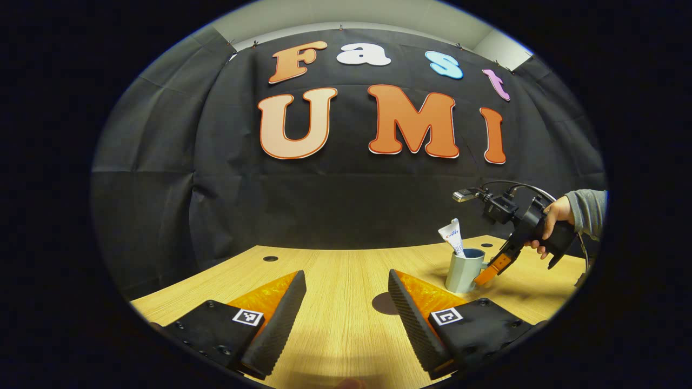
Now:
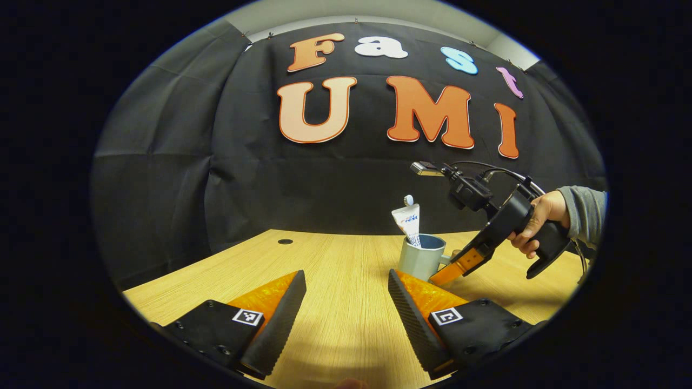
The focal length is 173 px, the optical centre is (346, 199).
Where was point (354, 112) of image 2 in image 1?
[335, 125]
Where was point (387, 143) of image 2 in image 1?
[369, 156]
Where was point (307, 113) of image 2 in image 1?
[287, 127]
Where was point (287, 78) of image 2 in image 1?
[268, 90]
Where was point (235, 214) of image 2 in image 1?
[220, 231]
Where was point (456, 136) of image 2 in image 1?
[440, 145]
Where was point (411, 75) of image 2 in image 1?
[394, 84]
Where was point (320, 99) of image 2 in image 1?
[301, 112]
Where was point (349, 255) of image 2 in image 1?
[334, 272]
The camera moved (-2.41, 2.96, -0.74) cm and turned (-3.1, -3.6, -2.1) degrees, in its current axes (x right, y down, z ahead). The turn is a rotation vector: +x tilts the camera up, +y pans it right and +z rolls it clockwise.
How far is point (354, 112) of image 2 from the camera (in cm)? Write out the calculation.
Same point in image 1: (335, 125)
Lens distortion: too large to triangulate
Depth by eye ≈ 58.1 cm
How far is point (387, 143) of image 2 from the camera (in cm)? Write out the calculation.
Same point in image 1: (369, 156)
Lens distortion: too large to triangulate
Depth by eye ≈ 60.2 cm
